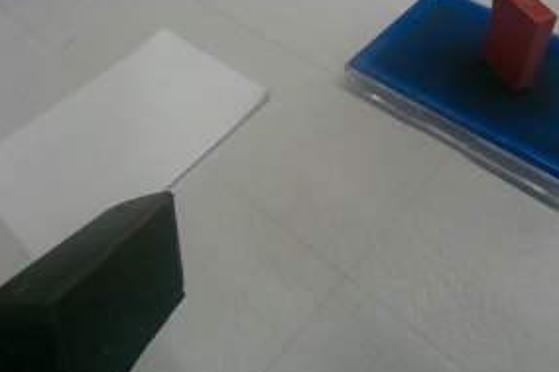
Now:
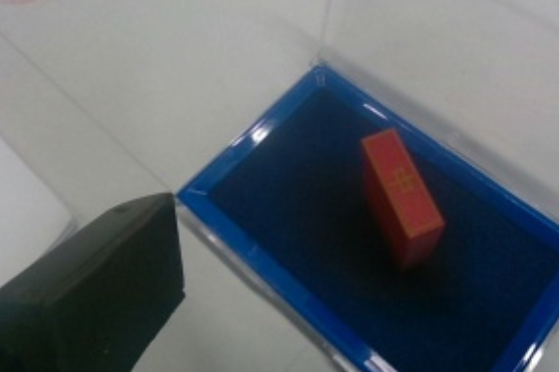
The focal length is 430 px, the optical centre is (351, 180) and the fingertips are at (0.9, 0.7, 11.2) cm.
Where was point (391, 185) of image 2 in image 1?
[520, 2]
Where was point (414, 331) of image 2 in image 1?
[530, 122]
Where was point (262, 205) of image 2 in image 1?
[409, 64]
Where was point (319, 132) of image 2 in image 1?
[441, 25]
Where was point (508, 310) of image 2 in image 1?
out of view
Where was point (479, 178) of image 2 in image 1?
[558, 40]
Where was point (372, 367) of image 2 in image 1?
[506, 140]
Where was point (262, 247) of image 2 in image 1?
[414, 85]
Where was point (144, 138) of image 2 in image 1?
[307, 46]
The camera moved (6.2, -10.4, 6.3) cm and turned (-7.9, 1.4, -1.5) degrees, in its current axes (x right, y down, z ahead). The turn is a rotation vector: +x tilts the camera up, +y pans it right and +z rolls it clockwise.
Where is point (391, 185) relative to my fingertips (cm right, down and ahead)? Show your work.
Same point in image 1: (520, 2)
Lens distortion: small
With the camera's turn undone = (520, 2) rotated by (7.9, -1.4, 1.5) degrees = (525, -65)
Shift in y = -65 - 185 = -250 px
Pixels from centre = -65 - 180 = -245 px
Depth = (focal length · move down - pixels from centre · move ahead) / shift = (430 · (-10.4) - (-245) · 6.3) / (-250) = (-4472 - (-1543.5)) / (-250) = -2928.5 / (-250) = 11.7 cm
Right of the camera = (x - centre x) · depth / focal length = (391 - 351) · 11.7 / 430 = 1.1 cm
Down from the camera = (y - centre y) · depth / focal length = (185 - 180) · 11.7 / 430 = 0.1 cm
From the fingertips = (right, down, depth) - fingertips = (1.1, 0.1, 11.7) - (0.9, 0.7, 11.2) = (0.2, -0.6, 0.5) cm
Between the fingers? maybe
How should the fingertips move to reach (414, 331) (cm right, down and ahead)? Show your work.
Same point in image 1: (530, 122)
Lens distortion: small
With the camera's turn undone = (530, 122) rotated by (7.9, -1.4, 1.5) degrees = (525, 66)
Shift in y = 66 - 331 = -265 px
Pixels from centre = 66 - 180 = -114 px
Depth = (focal length · move down - pixels from centre · move ahead) / shift = (430 · (-10.4) - (-114) · 6.3) / (-265) = (-4472 - (-718.2)) / (-265) = -3753.8 / (-265) = 14.2 cm
Right of the camera = (x - centre x) · depth / focal length = (414 - 351) · 14.2 / 430 = 2.1 cm
Down from the camera = (y - centre y) · depth / focal length = (331 - 180) · 14.2 / 430 = 5.0 cm
From the fingertips = (right, down, depth) - fingertips = (2.1, 5.0, 14.2) - (0.9, 0.7, 11.2) = (1.2, 4.3, 3.0) cm
Between the fingers? no
